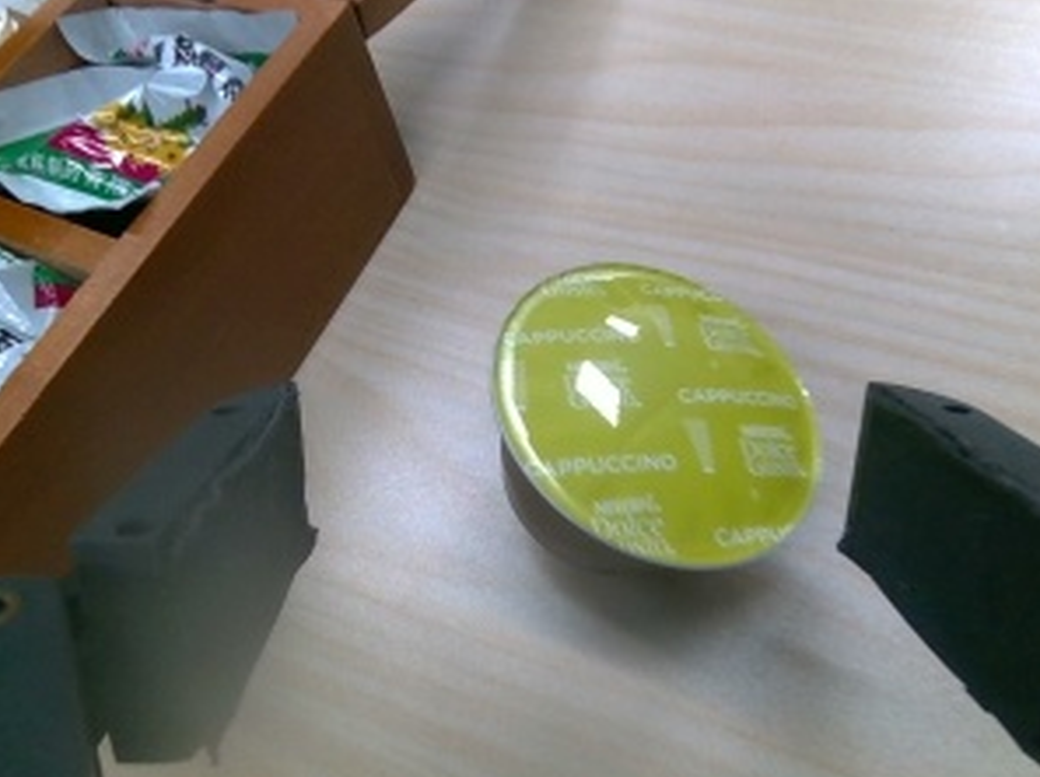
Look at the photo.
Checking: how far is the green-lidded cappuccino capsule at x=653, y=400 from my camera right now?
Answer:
10.9 cm
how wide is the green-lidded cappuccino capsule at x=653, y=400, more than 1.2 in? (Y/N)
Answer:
Y
